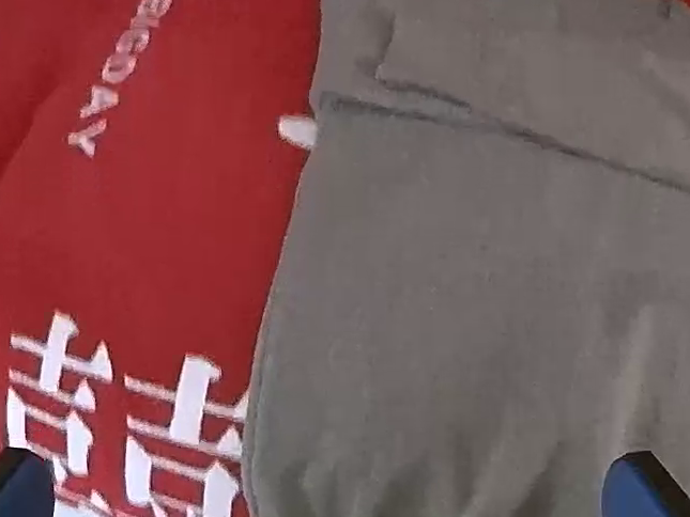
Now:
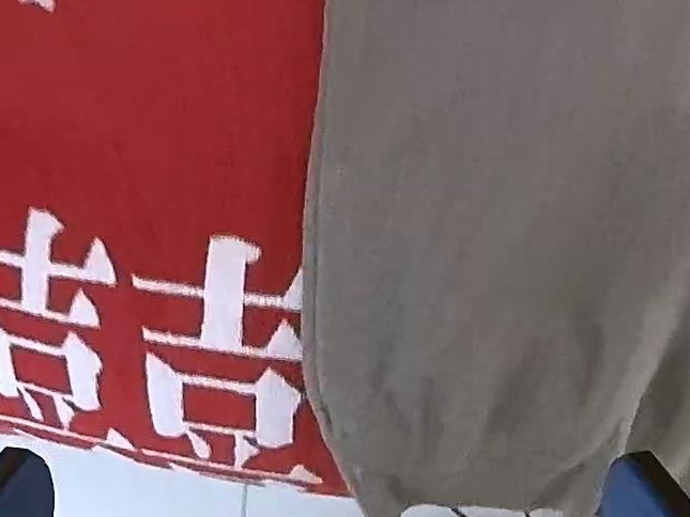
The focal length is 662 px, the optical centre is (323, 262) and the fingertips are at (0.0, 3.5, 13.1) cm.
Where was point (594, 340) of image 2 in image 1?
[472, 473]
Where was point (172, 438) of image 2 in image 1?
[140, 506]
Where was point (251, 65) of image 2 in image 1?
[236, 226]
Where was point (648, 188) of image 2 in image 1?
[542, 356]
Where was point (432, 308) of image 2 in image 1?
[346, 432]
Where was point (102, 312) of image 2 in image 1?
[98, 400]
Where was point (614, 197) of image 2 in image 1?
[506, 362]
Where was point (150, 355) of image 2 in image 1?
[130, 438]
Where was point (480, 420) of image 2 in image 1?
out of view
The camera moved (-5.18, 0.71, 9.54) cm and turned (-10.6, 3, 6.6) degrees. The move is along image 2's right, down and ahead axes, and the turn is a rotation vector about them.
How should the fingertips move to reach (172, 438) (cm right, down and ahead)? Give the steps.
In image 1: (140, 506)
Lens distortion: too large to triangulate
Estimated depth ≈ 35.5 cm
Right of the camera ≈ -8.5 cm
Down from the camera ≈ 9.9 cm
Offset = (right, down, depth) - fingertips = (-8.5, 9.9, 35.5) - (0.0, 3.5, 13.1) = (-8.5, 6.4, 22.4) cm
Is that point where the fingertips would close? no
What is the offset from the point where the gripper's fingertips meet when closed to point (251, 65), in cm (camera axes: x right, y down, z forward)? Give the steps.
In image 1: (236, 226)
Lens distortion: small
Corrected for the turn = (236, 226) rotated by (10.6, -3, -6.6) degrees = (187, 113)
Shift in x = 187 - 251 = -64 px
Pixels from centre = 187 - 323 = -136 px
Depth = (focal length × move right - pixels from centre × move ahead) / shift = (662 × (-5.18) - (-136) × 9.54) / (-64) = (-3429.16 - (-1297.44)) / (-64) = -2131.72 / (-64) = 33.3 cm
Right of the camera ≈ -3.8 cm
Down from the camera ≈ -10.3 cm
Offset = (right, down, depth) - fingertips = (-3.8, -10.3, 33.3) - (0.0, 3.5, 13.1) = (-3.8, -13.8, 20.2) cm
Is that point where the fingertips would close? no
